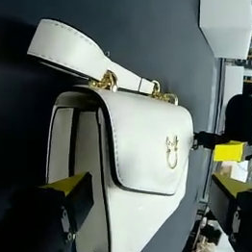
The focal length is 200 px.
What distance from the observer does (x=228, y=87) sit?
149.5 cm

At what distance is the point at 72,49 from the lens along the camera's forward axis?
9.9 centimetres

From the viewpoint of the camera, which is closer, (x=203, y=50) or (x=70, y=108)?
(x=70, y=108)

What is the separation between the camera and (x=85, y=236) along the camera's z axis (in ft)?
0.437

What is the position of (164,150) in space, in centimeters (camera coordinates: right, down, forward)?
(3.6, 2.3, 18.6)

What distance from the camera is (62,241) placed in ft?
0.231

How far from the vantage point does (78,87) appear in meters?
0.127

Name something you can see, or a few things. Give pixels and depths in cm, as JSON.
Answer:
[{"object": "strap", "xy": [68, 50], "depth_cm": 9.8}, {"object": "bag", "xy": [141, 147], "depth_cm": 14.9}]

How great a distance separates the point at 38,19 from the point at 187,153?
22.3 cm

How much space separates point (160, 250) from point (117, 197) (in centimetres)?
43.5

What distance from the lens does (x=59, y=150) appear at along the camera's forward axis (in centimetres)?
13.9

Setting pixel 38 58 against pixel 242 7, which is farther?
pixel 242 7

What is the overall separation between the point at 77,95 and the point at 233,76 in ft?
5.461

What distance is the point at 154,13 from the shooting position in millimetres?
250

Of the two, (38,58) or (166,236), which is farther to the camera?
(166,236)

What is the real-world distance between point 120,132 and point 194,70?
0.433m

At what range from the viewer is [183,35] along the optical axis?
1.223 feet

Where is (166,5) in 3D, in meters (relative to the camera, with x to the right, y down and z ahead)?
(0.060, -0.192, 0.280)
